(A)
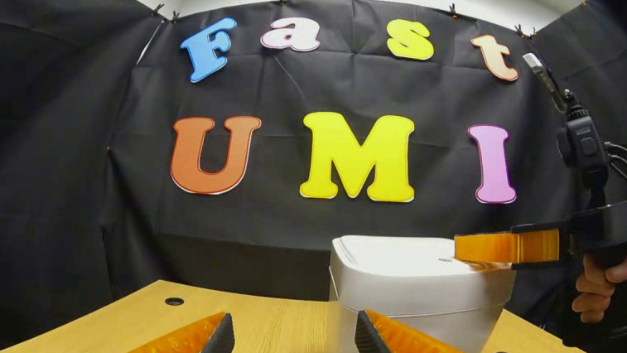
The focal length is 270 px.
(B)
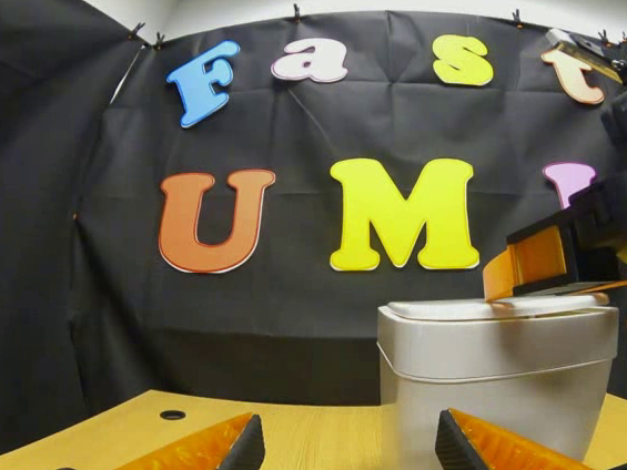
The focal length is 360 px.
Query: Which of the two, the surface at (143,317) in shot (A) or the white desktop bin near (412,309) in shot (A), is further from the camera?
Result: surface at (143,317) in shot (A)
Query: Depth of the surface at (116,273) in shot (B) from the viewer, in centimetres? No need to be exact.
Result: 79
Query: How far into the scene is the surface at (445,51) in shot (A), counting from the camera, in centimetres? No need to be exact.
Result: 85
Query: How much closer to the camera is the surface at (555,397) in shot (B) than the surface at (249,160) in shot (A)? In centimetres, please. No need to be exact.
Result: 59
